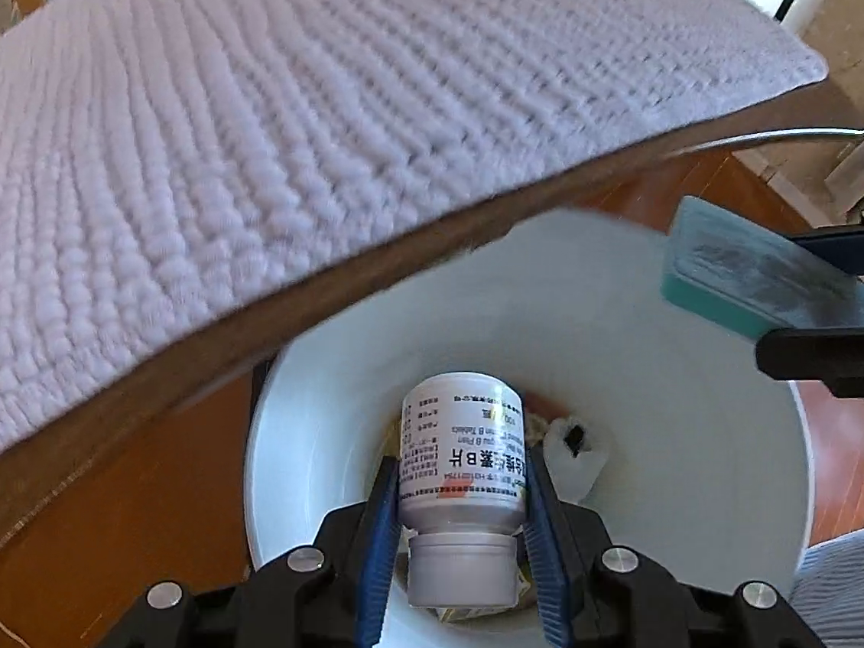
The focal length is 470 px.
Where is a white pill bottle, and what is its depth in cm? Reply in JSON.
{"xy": [461, 451], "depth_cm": 9.9}
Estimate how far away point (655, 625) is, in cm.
5.7
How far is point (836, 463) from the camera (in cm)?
97.3
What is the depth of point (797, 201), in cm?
130.1
